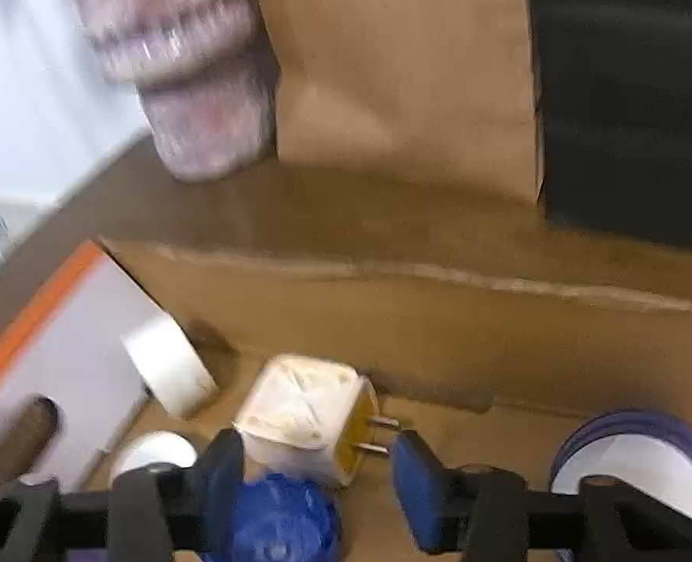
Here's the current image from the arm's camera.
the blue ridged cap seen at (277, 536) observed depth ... 0.19 m
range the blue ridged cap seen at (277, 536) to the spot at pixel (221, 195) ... 0.29 m
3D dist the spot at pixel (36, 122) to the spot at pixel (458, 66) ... 0.67 m
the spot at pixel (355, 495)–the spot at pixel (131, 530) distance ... 0.16 m
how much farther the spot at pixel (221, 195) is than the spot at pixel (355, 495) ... 0.21 m
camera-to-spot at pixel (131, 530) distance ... 0.07 m
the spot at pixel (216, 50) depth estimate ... 0.38 m
